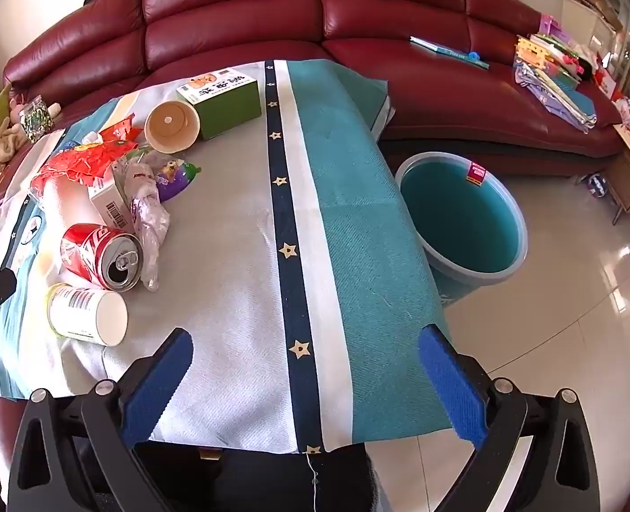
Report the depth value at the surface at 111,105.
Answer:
17.5 inches
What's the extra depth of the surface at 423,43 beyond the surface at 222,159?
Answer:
17.1 inches
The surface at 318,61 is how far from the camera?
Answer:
19.1 inches
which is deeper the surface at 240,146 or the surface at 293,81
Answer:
The surface at 293,81
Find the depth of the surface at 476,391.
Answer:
2.6 inches
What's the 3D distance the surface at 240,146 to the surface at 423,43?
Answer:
37.1 inches
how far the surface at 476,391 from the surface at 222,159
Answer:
13.3 inches
